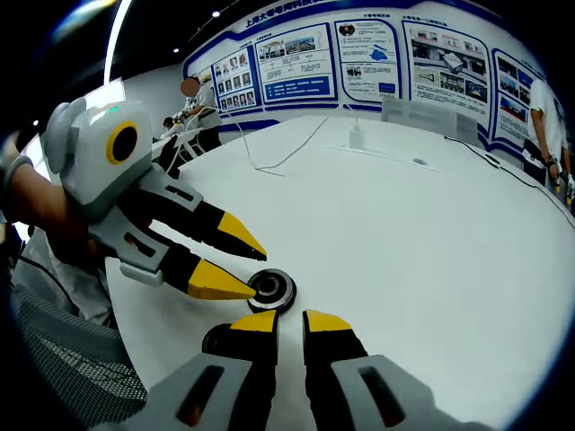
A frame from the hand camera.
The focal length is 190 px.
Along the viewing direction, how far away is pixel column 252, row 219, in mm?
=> ~261 mm
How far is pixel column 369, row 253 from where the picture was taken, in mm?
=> ~188 mm
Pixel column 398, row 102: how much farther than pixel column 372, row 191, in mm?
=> ~440 mm
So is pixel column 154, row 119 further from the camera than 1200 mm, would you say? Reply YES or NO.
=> YES
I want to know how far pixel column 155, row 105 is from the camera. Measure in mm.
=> ~2783 mm
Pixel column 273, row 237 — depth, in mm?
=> ~228 mm
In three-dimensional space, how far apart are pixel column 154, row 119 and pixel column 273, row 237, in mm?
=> ~4607 mm
